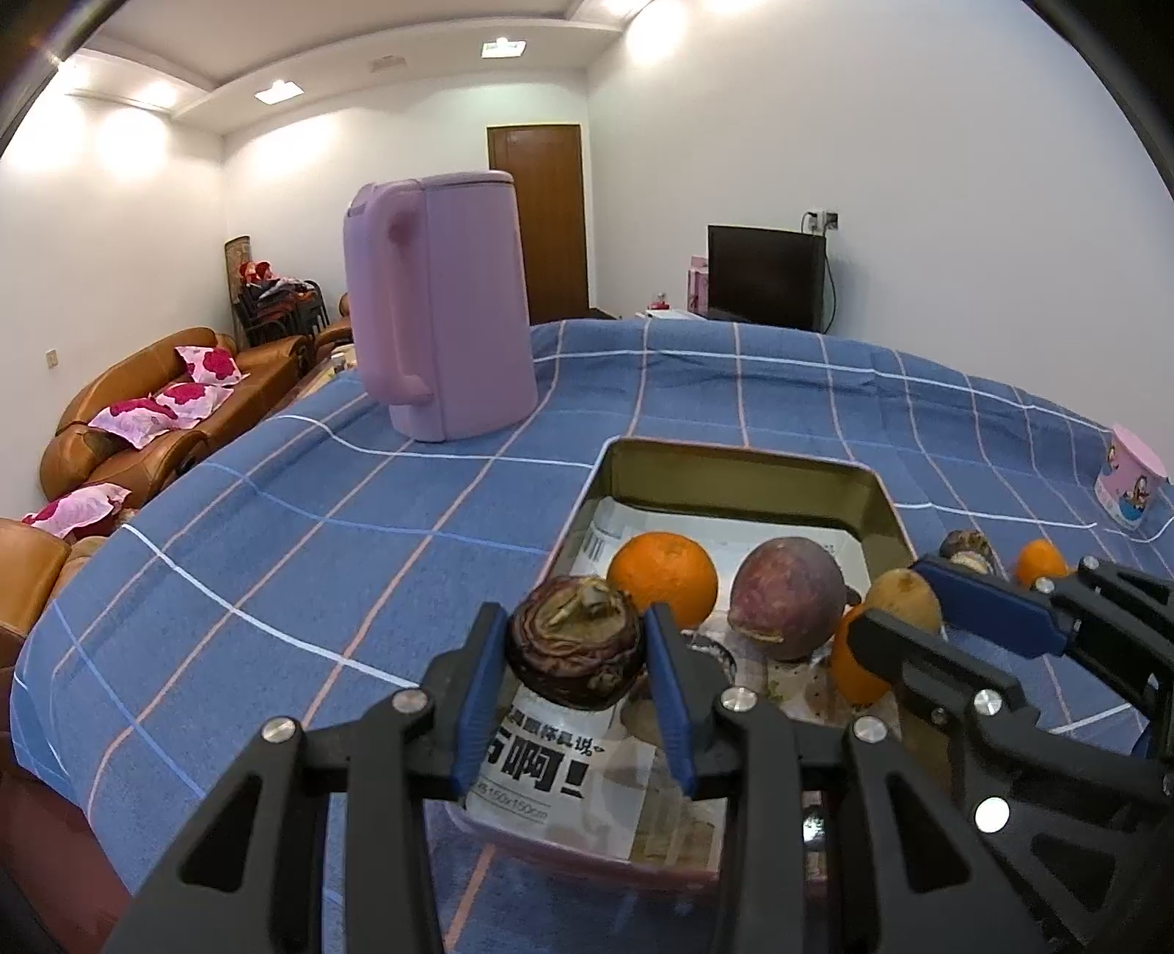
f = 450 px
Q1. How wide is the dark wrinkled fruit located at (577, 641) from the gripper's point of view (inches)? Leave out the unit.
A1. 1.4

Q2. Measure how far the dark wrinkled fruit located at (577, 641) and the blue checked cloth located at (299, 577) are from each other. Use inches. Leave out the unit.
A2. 7.4

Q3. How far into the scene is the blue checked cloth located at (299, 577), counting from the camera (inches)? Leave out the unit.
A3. 8.4

